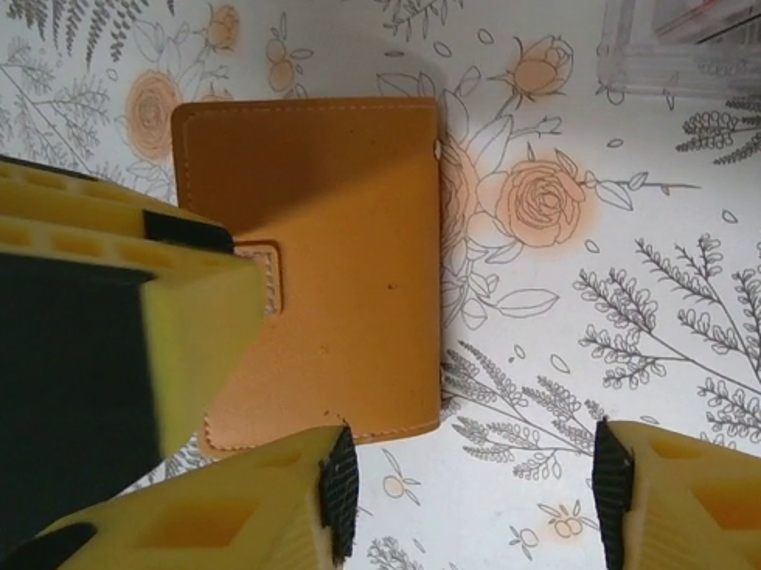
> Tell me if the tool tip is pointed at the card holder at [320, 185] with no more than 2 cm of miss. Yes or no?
No.
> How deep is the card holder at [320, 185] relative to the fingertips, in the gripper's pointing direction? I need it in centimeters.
9.5
